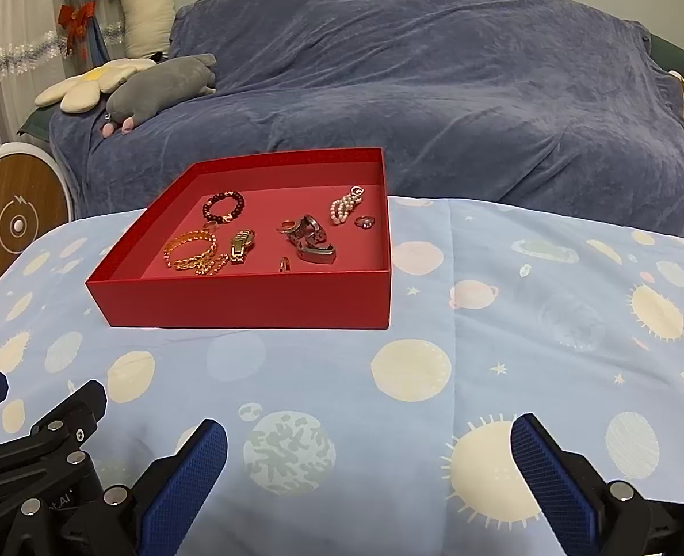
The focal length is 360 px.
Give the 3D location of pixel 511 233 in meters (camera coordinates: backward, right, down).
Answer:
(-0.317, 0.164, -0.047)

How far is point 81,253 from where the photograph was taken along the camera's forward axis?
0.37m

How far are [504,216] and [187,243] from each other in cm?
33.4

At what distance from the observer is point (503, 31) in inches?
35.86

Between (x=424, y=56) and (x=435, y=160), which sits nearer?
(x=435, y=160)

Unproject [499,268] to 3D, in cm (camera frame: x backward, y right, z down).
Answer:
(-27.8, 13.1, -1.0)

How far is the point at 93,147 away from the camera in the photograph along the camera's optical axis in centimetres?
91.9

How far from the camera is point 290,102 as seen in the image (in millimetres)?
871

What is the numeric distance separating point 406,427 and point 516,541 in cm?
8.9

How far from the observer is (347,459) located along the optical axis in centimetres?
17.0

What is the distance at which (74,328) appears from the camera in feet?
0.86

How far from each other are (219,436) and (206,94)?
134.9 cm

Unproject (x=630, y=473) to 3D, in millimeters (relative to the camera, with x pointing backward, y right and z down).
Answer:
(-132, 170, 111)

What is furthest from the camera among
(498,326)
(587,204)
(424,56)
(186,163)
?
(424,56)

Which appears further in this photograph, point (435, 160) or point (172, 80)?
point (172, 80)

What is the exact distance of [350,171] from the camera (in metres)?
0.41

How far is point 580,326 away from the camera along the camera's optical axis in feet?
0.72

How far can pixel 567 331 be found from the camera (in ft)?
0.72

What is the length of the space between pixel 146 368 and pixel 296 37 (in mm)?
1259

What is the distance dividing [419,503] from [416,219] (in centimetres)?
26.9

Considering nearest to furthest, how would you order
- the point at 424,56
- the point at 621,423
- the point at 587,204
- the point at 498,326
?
1. the point at 621,423
2. the point at 498,326
3. the point at 587,204
4. the point at 424,56

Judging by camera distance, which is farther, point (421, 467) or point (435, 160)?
point (435, 160)

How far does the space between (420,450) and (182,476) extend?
0.14 m
